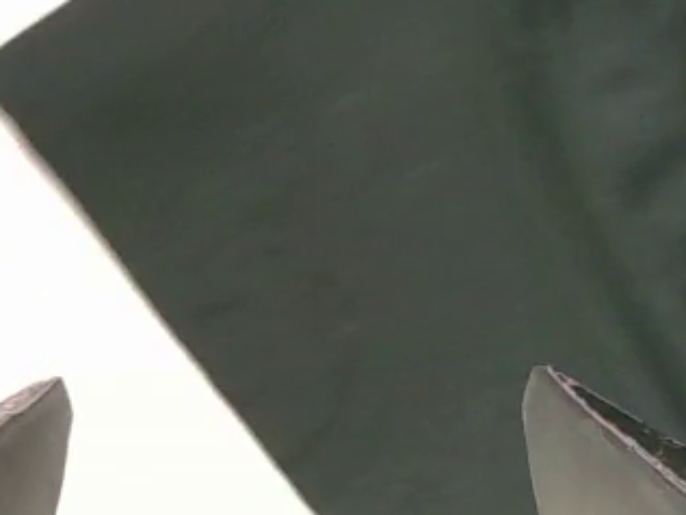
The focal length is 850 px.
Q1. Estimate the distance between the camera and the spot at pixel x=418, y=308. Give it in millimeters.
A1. 268

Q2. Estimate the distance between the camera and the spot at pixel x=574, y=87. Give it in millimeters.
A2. 276

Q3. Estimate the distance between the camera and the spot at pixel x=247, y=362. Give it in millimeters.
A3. 248

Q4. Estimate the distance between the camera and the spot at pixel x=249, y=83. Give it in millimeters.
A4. 232

